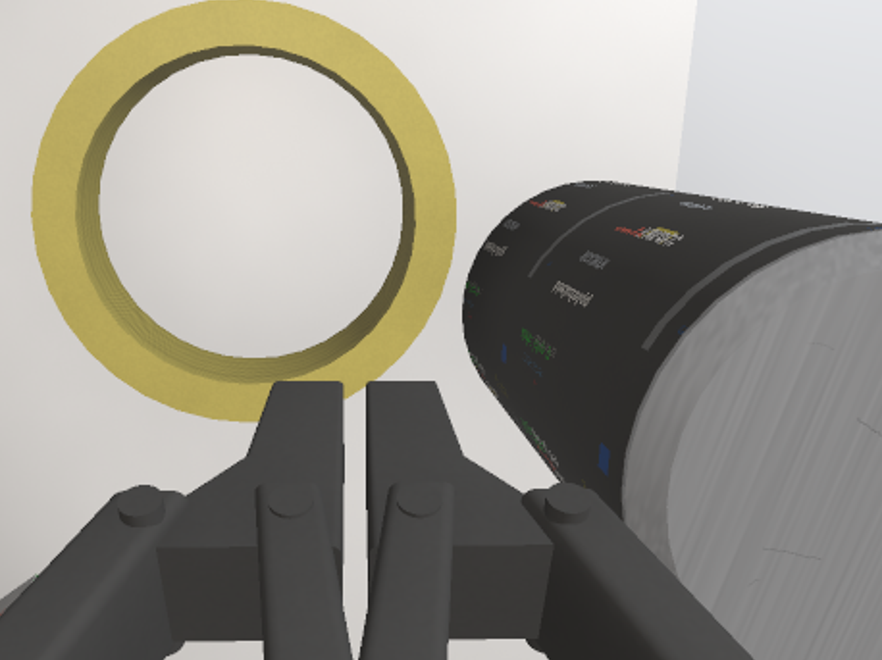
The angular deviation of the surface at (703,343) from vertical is 45°.
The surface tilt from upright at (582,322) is 0°.
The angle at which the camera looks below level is 74°.
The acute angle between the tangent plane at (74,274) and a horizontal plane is 1°.
